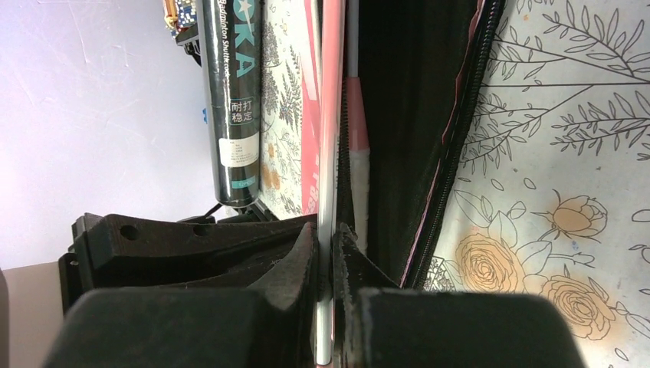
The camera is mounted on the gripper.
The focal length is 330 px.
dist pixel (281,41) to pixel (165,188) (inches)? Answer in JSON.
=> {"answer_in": 22.1}
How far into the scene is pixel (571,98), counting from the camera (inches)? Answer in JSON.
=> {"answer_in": 4.8}
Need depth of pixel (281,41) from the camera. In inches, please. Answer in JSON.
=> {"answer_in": 13.2}
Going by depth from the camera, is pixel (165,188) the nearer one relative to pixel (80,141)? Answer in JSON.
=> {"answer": false}
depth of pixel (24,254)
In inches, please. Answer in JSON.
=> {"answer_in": 26.2}
